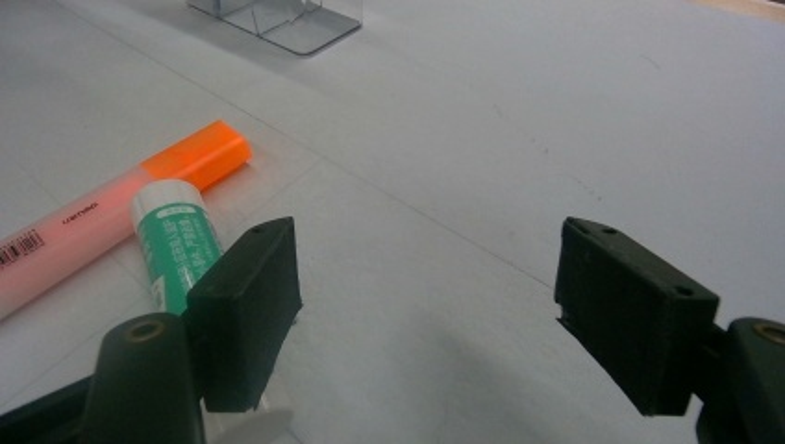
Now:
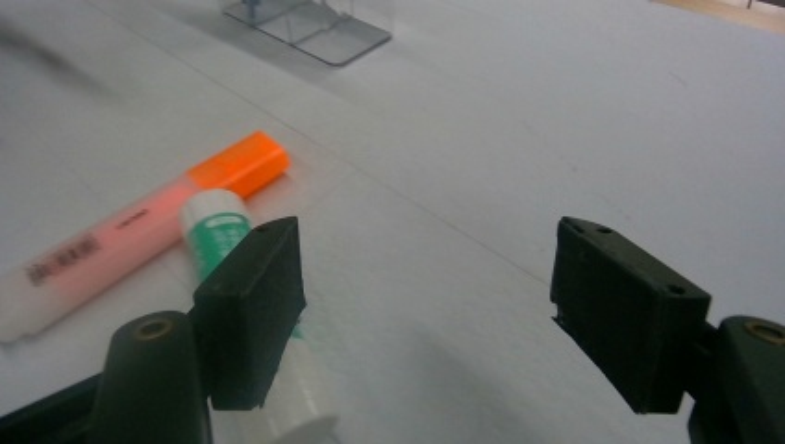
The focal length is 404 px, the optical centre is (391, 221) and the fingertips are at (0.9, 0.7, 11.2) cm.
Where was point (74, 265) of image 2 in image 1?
[16, 263]
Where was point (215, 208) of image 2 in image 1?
[168, 198]
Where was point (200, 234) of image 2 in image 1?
[150, 225]
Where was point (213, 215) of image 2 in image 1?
[165, 206]
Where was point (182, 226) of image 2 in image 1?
[133, 218]
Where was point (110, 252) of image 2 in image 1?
[56, 248]
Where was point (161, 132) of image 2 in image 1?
[119, 125]
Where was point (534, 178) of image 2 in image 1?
[511, 167]
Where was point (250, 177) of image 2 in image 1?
[209, 168]
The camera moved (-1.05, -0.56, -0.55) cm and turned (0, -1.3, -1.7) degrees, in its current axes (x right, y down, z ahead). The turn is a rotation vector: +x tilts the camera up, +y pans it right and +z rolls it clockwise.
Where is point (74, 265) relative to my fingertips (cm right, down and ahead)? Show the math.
In image 1: (16, 263)
Lens distortion: small
Without the rotation = (16, 263) rotated by (0, 1.3, 1.7) degrees = (32, 251)
Shift in x = 32 - 74 = -42 px
Pixels from centre = 32 - 391 = -359 px
Depth = (focal length * move right - pixels from centre * move ahead) / shift = (404 * (-1.05) - (-359) * (-0.55)) / (-42) = (-424.2 - 197.45) / (-42) = -621.65 / (-42) = 14.8 cm
Right of the camera = (x - centre x) * depth / focal length = (74 - 391) * 14.8 / 404 = -11.6 cm
Down from the camera = (y - centre y) * depth / focal length = (265 - 221) * 14.8 / 404 = 1.6 cm
From the fingertips = (right, down, depth) - fingertips = (-11.6, 1.6, 14.8) - (0.9, 0.7, 11.2) = (-12.5, 0.9, 3.6) cm
Between the fingers? no
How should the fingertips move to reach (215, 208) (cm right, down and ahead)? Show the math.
In image 1: (168, 198)
Lens distortion: small
Without the rotation = (168, 198) rotated by (0, 1.3, 1.7) degrees = (181, 192)
Shift in x = 181 - 215 = -34 px
Pixels from centre = 181 - 391 = -210 px
Depth = (focal length * move right - pixels from centre * move ahead) / shift = (404 * (-1.05) - (-210) * (-0.55)) / (-34) = (-424.2 - 115.5) / (-34) = -539.7 / (-34) = 15.9 cm
Right of the camera = (x - centre x) * depth / focal length = (215 - 391) * 15.9 / 404 = -6.9 cm
Down from the camera = (y - centre y) * depth / focal length = (208 - 221) * 15.9 / 404 = -0.5 cm
From the fingertips = (right, down, depth) - fingertips = (-6.9, -0.5, 15.9) - (0.9, 0.7, 11.2) = (-7.8, -1.2, 4.7) cm
Between the fingers? no
